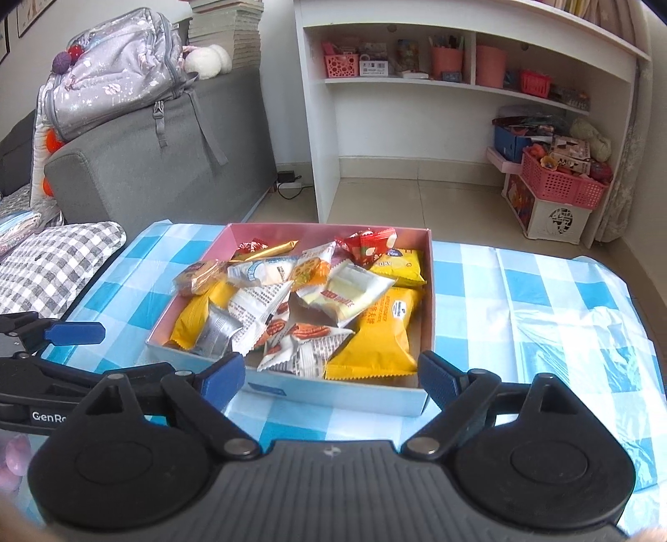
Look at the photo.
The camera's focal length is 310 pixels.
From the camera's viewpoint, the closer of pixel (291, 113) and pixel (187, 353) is pixel (187, 353).
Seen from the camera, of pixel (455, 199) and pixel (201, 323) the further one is pixel (455, 199).
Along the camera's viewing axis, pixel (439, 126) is 106.2 centimeters out.
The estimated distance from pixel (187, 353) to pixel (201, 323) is 3.3 centimeters.
